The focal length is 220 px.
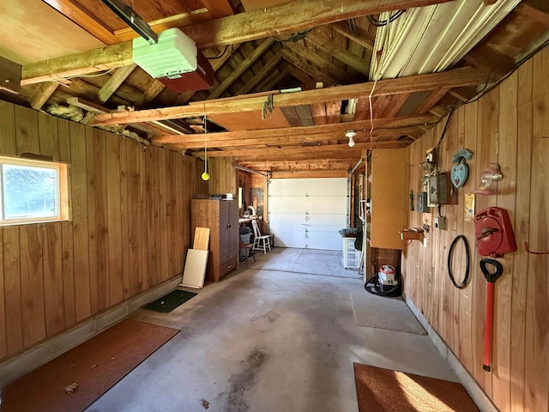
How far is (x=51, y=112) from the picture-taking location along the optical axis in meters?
2.10

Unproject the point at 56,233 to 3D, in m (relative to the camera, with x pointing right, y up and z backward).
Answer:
(-2.19, -0.27, -2.18)

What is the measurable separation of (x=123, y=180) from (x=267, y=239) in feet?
15.2

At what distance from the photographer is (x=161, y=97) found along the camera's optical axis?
2.49m

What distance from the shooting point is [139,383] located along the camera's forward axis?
1824 mm

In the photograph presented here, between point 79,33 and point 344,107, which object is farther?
point 344,107

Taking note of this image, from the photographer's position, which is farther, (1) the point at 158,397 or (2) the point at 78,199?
(2) the point at 78,199

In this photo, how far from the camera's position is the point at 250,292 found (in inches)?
143

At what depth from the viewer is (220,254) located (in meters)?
4.21

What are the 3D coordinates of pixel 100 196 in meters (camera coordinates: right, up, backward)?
(-2.10, 0.11, -2.63)

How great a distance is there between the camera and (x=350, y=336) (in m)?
2.46

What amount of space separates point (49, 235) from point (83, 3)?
2077 millimetres

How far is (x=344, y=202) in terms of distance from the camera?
6668 millimetres

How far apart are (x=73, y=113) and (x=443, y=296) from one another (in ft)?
13.6

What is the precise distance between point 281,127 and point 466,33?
1862 millimetres

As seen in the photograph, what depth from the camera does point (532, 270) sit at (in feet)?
3.97

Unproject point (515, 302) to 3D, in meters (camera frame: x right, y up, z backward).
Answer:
(1.45, -0.58, -1.31)

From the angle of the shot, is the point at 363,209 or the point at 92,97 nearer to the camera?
the point at 92,97

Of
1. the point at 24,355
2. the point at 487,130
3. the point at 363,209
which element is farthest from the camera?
the point at 363,209

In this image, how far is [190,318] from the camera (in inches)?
111

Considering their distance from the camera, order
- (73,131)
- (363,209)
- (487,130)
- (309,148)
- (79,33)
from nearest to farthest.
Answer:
(79,33) → (487,130) → (73,131) → (309,148) → (363,209)

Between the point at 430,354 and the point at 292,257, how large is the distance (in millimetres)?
3848

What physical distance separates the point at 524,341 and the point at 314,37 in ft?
8.95
